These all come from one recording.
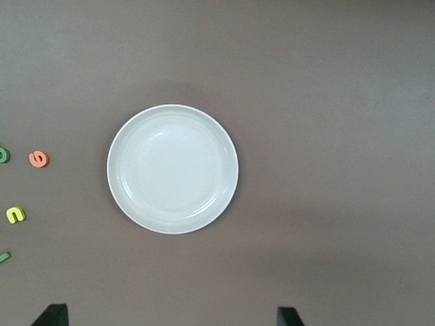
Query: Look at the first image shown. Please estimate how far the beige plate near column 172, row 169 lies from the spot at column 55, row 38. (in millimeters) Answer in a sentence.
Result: It comes to 259 mm.
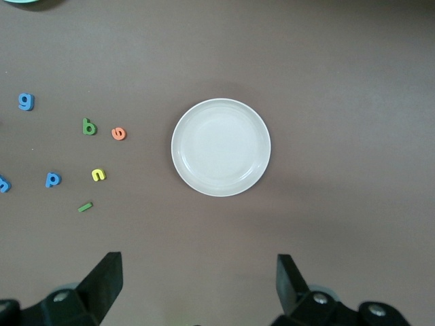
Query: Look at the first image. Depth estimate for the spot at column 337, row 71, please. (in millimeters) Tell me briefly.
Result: Depth: 557 mm.
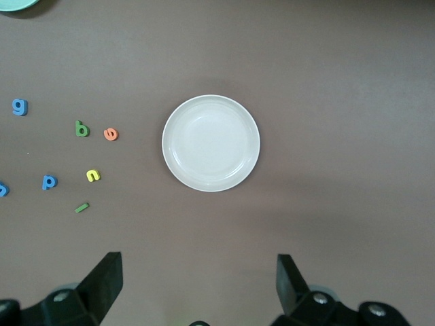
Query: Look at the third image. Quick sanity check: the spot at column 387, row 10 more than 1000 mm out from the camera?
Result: Nope.
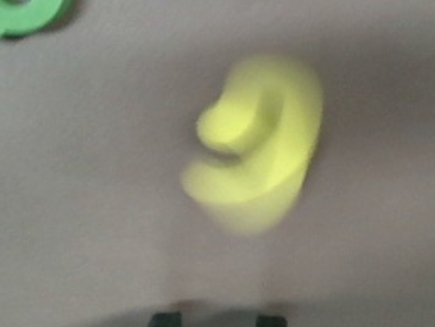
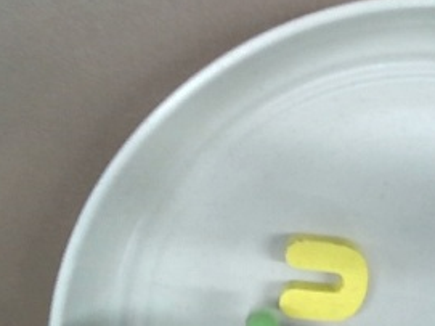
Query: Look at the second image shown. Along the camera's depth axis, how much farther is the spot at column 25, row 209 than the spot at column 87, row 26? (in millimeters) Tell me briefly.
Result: Looks like 76 mm.
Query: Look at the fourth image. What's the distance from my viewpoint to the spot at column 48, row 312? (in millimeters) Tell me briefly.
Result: 171 mm or so.
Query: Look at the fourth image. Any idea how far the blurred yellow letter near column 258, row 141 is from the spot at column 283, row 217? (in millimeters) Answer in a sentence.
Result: It's about 21 mm.
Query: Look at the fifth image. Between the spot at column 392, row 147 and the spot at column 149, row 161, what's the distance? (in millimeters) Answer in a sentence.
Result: They're about 67 mm apart.
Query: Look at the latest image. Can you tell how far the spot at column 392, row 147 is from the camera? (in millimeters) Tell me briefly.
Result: About 173 mm from the camera.
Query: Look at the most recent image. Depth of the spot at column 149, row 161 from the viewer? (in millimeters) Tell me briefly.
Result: 163 mm or so.
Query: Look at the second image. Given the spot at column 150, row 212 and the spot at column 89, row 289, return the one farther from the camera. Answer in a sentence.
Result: My answer is the spot at column 150, row 212.
